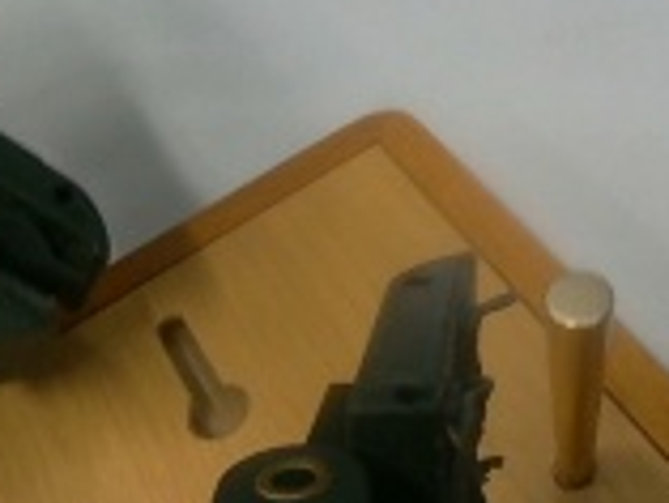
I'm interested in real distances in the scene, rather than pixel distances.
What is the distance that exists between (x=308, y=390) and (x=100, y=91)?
126mm

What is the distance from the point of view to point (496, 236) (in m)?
0.154

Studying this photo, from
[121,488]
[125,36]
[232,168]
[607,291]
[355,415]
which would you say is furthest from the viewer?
[125,36]

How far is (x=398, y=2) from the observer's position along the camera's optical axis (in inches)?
9.28

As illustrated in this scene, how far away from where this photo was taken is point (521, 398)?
13.5 cm

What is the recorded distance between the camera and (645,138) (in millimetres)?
186

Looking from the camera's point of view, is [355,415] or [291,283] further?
[291,283]

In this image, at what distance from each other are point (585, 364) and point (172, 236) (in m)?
0.098

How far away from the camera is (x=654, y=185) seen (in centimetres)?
17.8

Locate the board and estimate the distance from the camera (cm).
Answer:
(104, 483), 14.8 cm

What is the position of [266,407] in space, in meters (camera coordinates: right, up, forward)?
(-0.010, -0.025, 0.148)

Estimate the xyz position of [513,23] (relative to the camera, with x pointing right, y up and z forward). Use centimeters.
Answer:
(4.3, 5.4, 22.0)

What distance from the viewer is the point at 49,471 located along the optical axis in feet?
0.501

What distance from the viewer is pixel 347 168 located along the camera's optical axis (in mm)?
175

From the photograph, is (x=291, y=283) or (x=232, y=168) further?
(x=232, y=168)

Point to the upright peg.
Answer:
[577,381]

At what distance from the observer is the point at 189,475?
0.144 m

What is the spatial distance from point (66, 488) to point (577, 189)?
4.23 inches

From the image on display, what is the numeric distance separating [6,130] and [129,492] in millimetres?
128
